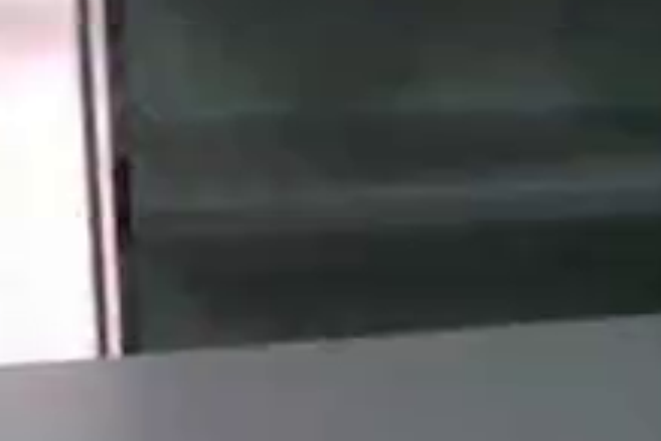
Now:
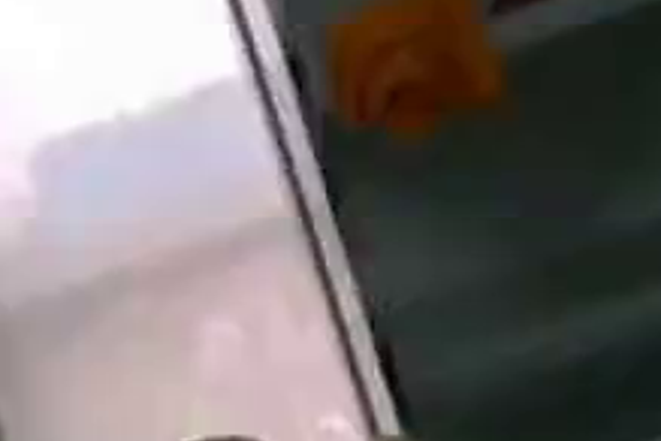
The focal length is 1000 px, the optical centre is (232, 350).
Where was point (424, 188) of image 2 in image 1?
[219, 5]
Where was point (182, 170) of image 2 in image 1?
out of view
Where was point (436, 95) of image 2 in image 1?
out of view
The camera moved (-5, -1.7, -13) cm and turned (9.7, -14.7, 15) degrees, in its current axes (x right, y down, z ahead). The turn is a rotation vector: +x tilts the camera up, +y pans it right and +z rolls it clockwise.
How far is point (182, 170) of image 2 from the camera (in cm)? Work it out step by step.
Same point in image 1: out of view, so can't triangulate
Depth by eye ~ 170.0 cm
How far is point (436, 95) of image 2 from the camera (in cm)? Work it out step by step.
Same point in image 1: out of view, so can't triangulate
Depth by eye ~ 110.8 cm
